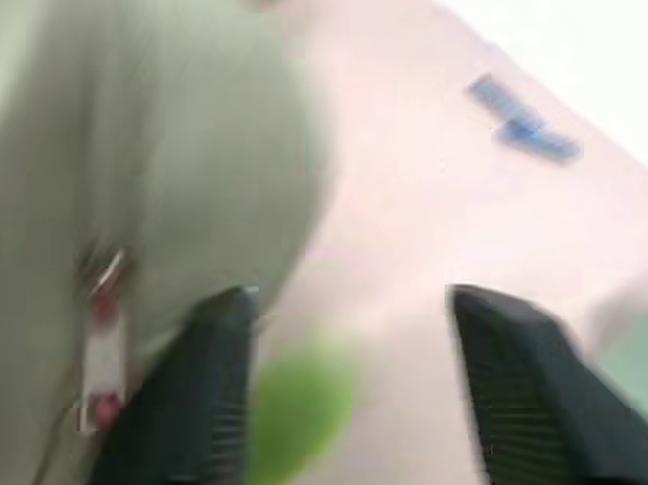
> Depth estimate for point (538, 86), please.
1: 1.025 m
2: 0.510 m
2
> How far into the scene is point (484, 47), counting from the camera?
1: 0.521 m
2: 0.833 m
1
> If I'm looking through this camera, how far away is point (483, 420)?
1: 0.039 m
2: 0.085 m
2
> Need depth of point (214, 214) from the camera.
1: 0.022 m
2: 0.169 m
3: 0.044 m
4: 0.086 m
4
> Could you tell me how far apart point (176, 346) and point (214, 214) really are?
0.021 m.
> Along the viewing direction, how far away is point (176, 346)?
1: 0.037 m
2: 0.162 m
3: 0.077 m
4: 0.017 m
3
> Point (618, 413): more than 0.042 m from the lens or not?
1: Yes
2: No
1
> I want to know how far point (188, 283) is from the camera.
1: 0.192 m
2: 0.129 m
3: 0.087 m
3
